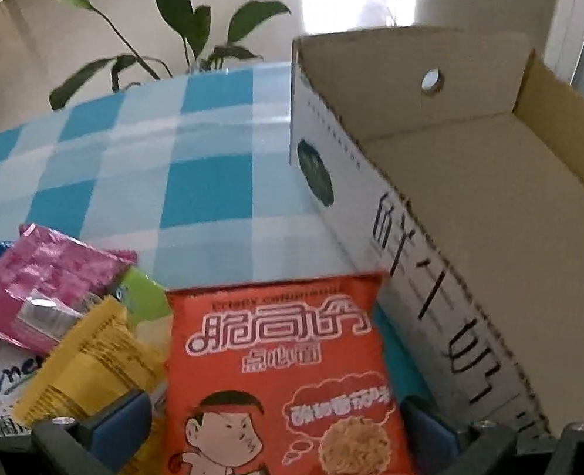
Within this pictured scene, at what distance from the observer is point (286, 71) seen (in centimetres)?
34.4

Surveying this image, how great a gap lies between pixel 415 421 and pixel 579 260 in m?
0.18

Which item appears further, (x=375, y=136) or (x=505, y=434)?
(x=375, y=136)

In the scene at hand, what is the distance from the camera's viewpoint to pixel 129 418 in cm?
10.7

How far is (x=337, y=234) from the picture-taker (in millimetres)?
228

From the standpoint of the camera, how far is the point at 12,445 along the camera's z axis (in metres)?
0.07

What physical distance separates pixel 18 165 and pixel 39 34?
1.46 metres

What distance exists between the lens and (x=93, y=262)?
20.5cm

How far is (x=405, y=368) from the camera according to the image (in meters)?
0.19

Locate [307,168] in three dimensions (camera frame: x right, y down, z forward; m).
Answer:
(0.009, -0.037, 0.235)

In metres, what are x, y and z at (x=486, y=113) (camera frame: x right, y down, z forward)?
(0.142, -0.095, 0.291)

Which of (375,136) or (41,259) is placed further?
(375,136)

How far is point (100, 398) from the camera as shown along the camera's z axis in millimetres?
144

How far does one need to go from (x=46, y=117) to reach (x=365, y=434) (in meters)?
0.39

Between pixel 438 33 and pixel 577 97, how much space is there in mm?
107

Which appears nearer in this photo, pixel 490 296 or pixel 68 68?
pixel 490 296

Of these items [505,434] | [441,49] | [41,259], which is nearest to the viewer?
[505,434]

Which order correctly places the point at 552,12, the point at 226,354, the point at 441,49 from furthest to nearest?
the point at 552,12, the point at 441,49, the point at 226,354

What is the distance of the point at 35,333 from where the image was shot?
0.16m

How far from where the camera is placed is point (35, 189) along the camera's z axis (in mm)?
290

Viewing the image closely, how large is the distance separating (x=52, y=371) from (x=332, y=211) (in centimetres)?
15.2

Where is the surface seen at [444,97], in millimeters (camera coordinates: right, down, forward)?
(100, -94, 266)

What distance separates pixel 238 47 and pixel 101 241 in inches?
15.22
